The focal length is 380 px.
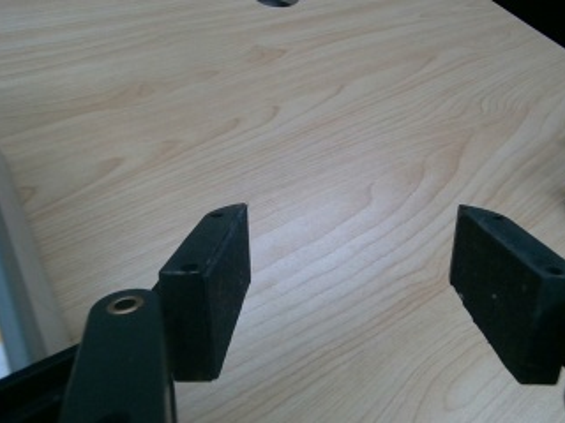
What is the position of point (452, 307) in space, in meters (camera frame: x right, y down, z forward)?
(0.098, 0.055, 0.212)

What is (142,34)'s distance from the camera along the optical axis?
13.06 inches

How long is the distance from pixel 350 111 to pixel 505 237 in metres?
0.238

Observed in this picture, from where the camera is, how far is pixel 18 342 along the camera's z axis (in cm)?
10.3

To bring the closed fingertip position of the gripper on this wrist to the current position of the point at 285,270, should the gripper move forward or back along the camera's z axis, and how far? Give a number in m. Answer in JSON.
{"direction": "forward", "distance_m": 0.105}

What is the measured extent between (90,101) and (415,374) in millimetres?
275

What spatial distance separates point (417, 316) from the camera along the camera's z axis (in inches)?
8.17

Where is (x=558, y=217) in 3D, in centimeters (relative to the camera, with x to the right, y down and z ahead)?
(19.7, 0.4, 25.7)

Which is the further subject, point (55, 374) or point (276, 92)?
point (276, 92)

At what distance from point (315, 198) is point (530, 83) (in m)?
0.267

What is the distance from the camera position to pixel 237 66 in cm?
32.1

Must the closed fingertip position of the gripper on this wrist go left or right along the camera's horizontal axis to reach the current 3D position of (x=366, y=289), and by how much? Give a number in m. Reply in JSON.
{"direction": "right", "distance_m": 0.029}

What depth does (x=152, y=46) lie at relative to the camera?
32.4 cm

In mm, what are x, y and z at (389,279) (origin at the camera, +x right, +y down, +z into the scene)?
(62, 40, 219)

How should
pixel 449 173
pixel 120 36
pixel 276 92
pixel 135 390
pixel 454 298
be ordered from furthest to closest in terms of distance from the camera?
pixel 120 36, pixel 276 92, pixel 449 173, pixel 454 298, pixel 135 390

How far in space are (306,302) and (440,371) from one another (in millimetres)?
78

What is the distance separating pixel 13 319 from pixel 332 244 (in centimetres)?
16.0

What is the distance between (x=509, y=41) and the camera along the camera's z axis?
39.2cm

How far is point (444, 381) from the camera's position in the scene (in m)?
0.188

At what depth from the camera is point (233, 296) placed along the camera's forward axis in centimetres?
8.7

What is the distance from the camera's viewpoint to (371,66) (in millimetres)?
340

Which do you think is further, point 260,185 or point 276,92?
point 276,92

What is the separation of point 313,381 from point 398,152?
0.569ft

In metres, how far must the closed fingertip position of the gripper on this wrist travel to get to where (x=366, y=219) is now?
0.134

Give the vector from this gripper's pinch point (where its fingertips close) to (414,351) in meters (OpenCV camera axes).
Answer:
(0.050, 0.066, 0.084)

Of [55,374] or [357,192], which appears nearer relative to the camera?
[55,374]

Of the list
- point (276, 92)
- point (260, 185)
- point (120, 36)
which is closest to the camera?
point (260, 185)
